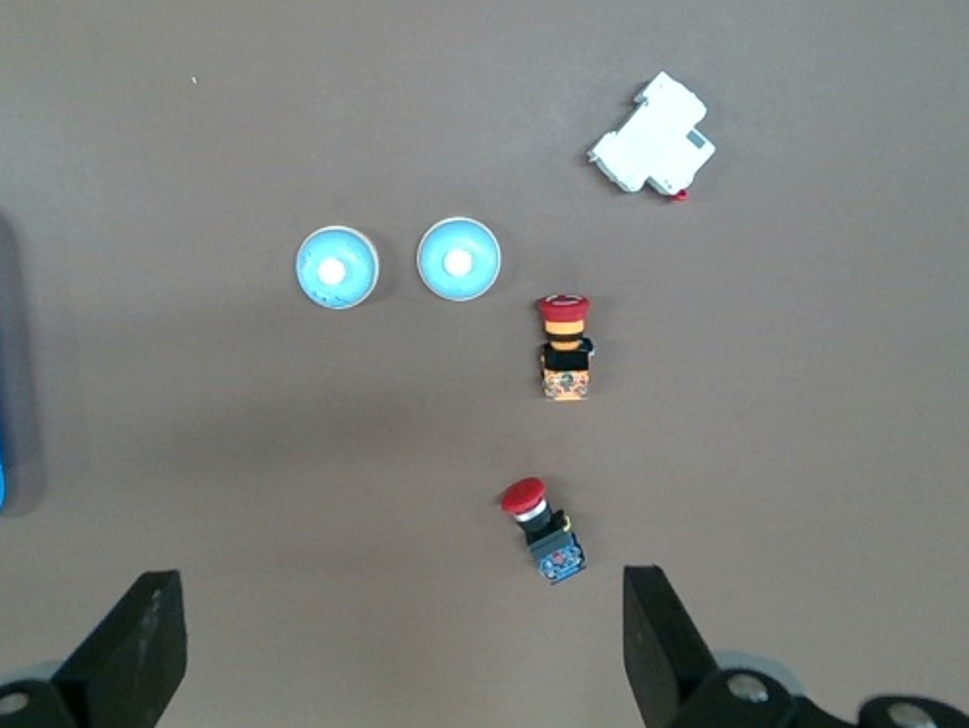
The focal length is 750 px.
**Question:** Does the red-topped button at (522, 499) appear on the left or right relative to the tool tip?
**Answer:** Right.

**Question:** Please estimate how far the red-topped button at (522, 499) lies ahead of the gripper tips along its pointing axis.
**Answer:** 0.40 metres.

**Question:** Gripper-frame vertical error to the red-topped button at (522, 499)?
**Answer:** 0.14 metres down.

